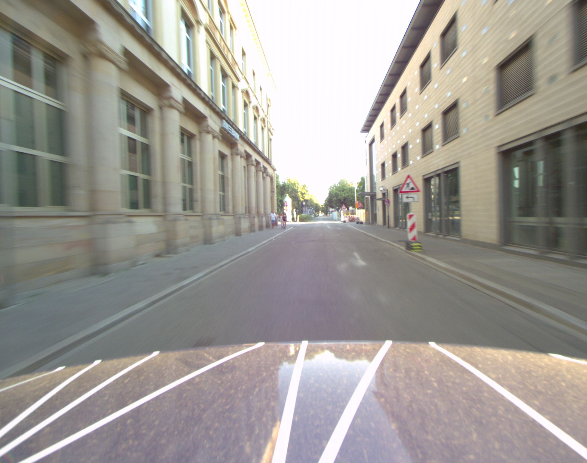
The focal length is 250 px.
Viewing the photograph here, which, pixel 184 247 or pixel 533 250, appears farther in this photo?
pixel 184 247

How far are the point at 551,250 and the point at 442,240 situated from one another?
211 inches

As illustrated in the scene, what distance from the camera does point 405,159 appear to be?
16.7 meters

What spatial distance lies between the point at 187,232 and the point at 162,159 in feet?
9.87

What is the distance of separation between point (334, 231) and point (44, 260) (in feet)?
57.5

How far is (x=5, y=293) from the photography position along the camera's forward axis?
489 centimetres

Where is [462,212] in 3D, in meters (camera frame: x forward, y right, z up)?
(9.74, 6.90, 0.78)

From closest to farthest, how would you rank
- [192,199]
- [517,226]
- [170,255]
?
1. [517,226]
2. [170,255]
3. [192,199]

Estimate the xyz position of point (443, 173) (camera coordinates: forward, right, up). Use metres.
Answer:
(11.15, 7.07, 2.73)

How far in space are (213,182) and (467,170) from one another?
11.6 m

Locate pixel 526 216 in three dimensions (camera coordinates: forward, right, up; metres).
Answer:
(11.35, 11.23, 0.73)

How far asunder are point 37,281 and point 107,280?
128 cm

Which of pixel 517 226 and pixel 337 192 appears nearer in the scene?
pixel 517 226

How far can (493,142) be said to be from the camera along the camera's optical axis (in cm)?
773

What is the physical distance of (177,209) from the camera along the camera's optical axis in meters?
9.77

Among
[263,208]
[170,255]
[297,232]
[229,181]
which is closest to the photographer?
[170,255]

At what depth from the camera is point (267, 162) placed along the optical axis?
2523cm

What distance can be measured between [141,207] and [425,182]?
45.2ft

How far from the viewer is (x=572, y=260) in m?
5.50

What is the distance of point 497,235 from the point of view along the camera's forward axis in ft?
25.7

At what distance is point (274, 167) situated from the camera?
29686 mm

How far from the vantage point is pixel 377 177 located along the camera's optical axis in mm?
24312

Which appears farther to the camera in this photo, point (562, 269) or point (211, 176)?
point (211, 176)
